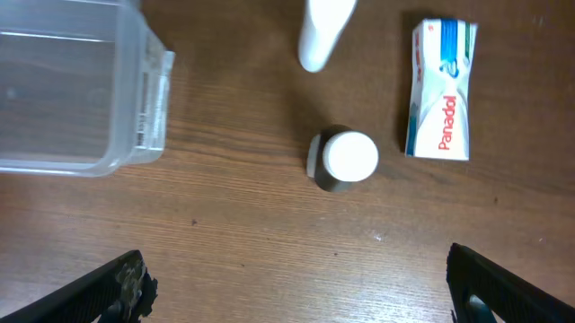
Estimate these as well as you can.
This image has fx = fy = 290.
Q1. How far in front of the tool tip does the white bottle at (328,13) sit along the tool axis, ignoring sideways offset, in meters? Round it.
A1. 0.14 meters

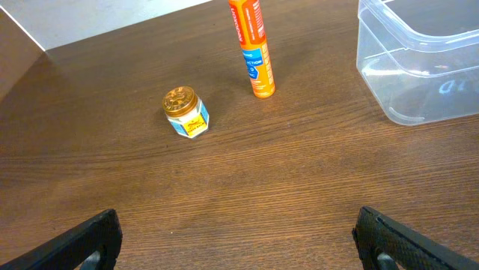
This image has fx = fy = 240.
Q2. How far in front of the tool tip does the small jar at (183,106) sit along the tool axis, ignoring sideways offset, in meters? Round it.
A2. 0.18 meters

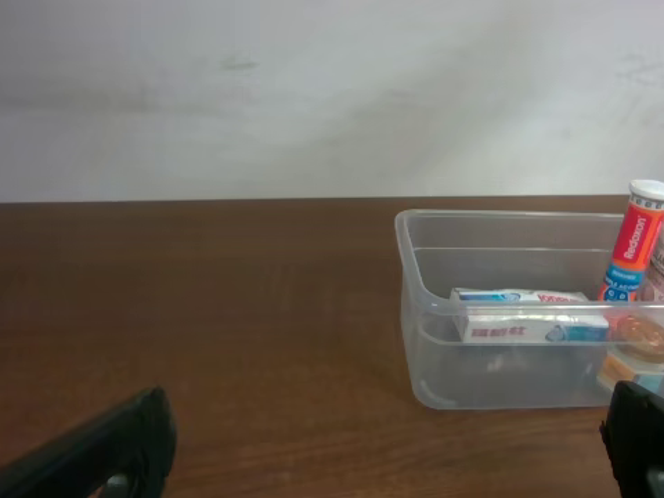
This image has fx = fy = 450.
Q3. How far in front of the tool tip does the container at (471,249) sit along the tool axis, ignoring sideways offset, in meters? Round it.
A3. 0.27 meters

